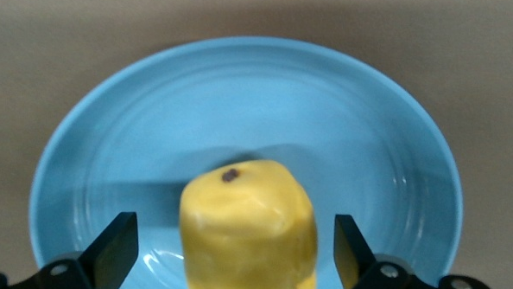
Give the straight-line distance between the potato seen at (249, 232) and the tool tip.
29 millimetres
